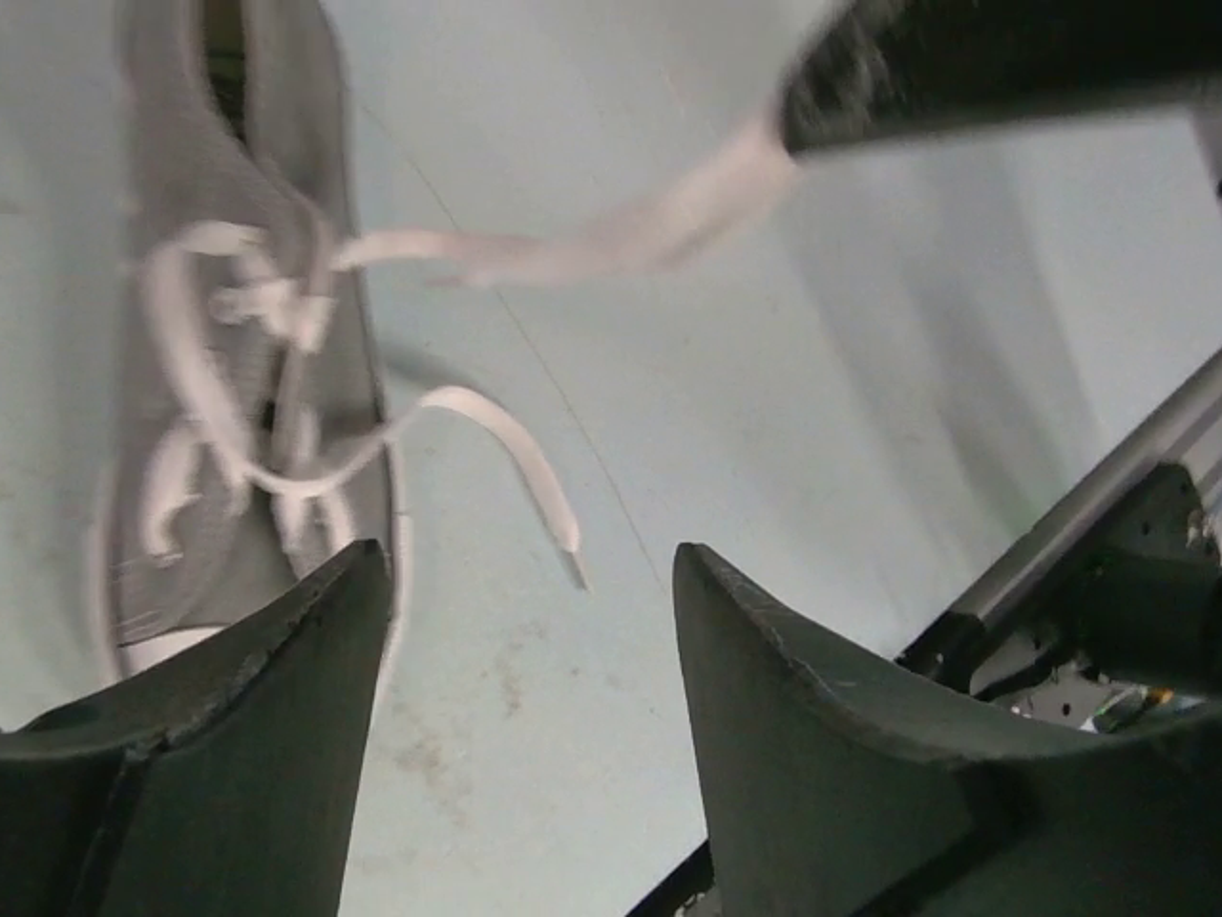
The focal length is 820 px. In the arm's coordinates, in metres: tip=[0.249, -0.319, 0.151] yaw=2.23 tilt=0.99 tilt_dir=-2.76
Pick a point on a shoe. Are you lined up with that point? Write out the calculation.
Shoe: at (251, 415)
Spot straight below the gripper: (361, 533)
Offset right in the image ≈ -0.040 m
Offset up in the image ≈ 0.033 m
Image right, in the arm's axes = (cos(yaw), sin(yaw)) = (cos(2.23), sin(2.23)) = (-0.612, 0.790)
Image up, in the arm's axes = (-sin(yaw), cos(yaw)) = (-0.790, -0.612)
Move = offset right * image right + offset up * image up = -0.040 * (-0.612, 0.790) + 0.033 * (-0.790, -0.612) = (-0.002, -0.052) m
Goal = tip + move = (0.249, -0.319) + (-0.002, -0.052) = (0.247, -0.371) m
Distance to move = sqrt((-0.002)^2 + (-0.052)^2) = 0.052 m
Lined up (within 0.02 m)? 0.052 >= 0.02, so no
